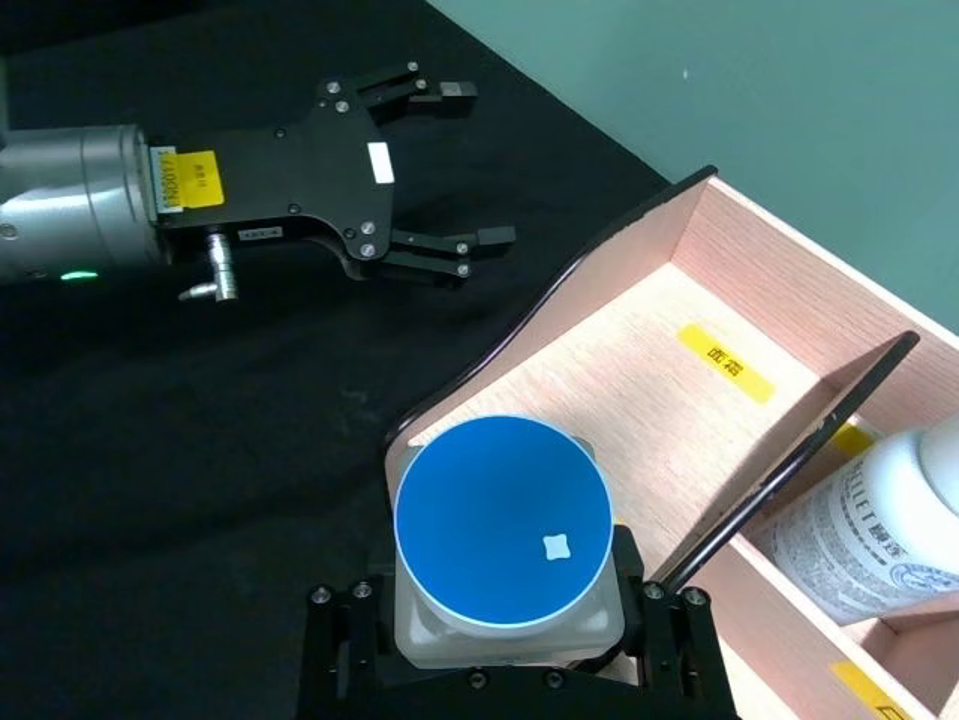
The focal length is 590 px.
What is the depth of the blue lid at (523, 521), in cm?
12.3
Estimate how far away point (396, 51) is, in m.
0.570
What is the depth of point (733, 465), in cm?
24.7
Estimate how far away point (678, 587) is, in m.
0.201
